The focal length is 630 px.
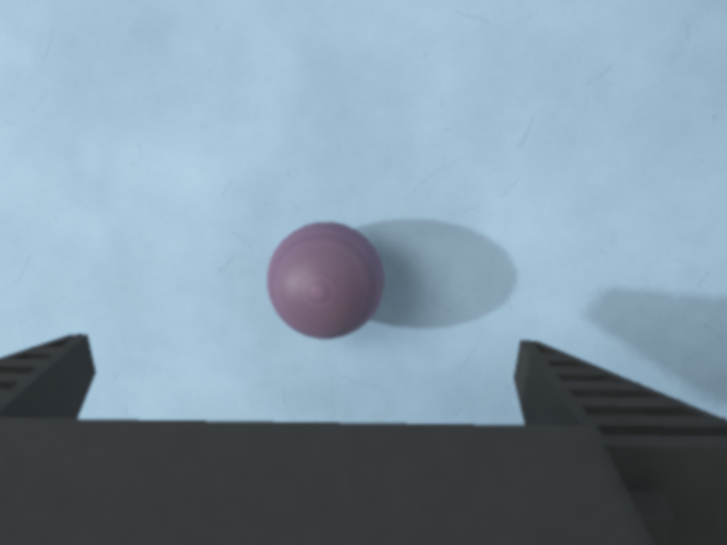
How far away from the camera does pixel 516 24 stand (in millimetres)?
215

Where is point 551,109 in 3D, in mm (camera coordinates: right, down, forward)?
(64, -56, 219)

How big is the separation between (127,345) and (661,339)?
0.199 meters

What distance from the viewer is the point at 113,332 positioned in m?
0.244

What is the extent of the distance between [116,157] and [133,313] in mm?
59

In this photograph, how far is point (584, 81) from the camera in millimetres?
217

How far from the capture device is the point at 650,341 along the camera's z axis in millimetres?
231

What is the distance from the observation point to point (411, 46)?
21.9 centimetres

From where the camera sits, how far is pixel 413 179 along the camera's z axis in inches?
8.92

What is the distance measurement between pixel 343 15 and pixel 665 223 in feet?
0.436

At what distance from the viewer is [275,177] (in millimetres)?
229

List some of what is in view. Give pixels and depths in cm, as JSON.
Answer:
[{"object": "ball", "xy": [324, 280], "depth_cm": 19.5}]

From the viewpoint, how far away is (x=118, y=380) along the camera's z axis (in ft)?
0.812

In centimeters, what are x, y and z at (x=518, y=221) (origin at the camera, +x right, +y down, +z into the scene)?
(5.5, -1.8, 22.7)
